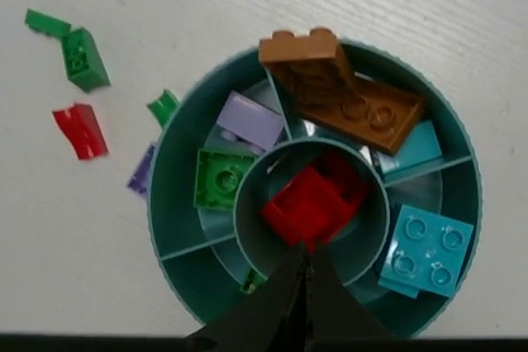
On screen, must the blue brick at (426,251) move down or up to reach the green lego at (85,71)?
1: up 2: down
1: up
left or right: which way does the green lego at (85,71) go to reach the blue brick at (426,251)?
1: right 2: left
1: right
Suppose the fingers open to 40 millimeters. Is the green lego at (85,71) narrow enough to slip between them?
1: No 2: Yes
2: Yes
